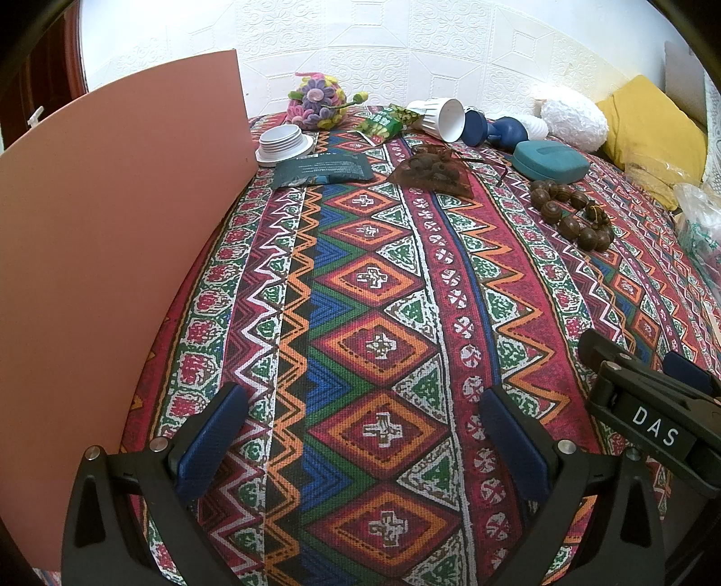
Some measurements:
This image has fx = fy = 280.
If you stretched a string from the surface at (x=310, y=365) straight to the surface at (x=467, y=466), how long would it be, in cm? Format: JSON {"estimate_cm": 8.2}
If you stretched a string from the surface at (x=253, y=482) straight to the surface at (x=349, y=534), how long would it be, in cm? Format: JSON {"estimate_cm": 4.3}
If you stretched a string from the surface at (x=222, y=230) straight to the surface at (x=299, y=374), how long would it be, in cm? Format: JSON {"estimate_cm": 13.9}
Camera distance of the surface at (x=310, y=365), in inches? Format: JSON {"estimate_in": 4.9}
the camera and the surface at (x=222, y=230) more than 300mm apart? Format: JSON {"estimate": false}
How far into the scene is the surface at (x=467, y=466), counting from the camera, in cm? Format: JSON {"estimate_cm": 9.2}
